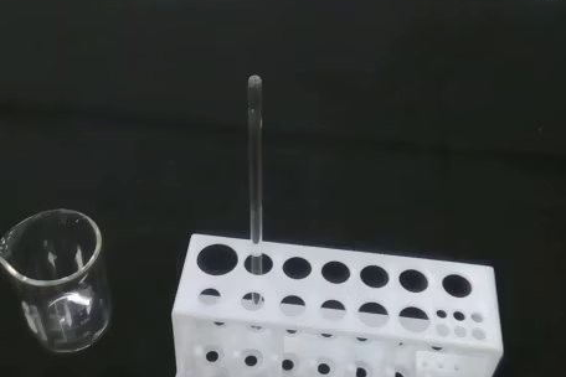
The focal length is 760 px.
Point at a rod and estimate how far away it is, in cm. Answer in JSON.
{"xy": [256, 168], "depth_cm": 50.9}
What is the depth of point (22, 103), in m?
0.793
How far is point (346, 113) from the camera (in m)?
0.814
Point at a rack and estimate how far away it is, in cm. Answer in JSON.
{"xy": [332, 340], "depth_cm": 53.4}
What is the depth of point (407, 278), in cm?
55.4
